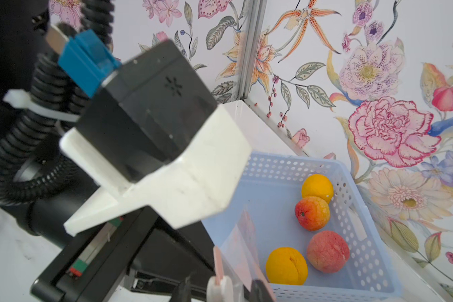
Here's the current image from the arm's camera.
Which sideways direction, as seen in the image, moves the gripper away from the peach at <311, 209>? left
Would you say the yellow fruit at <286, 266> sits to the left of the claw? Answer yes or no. no
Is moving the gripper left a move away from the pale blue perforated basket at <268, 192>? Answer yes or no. yes
